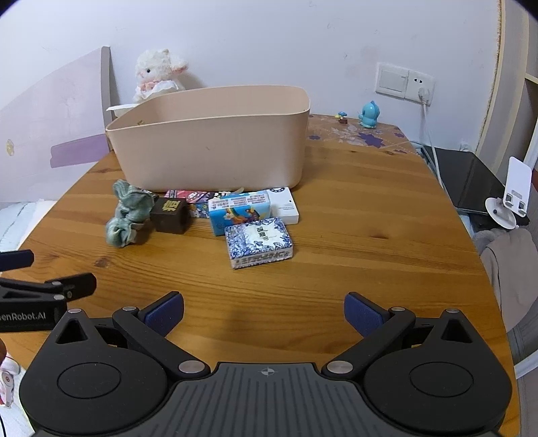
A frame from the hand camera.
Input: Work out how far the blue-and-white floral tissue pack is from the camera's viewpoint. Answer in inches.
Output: 10.1
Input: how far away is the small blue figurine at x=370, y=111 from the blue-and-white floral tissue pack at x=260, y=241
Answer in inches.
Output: 19.6
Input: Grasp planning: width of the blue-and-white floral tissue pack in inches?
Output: 2.5
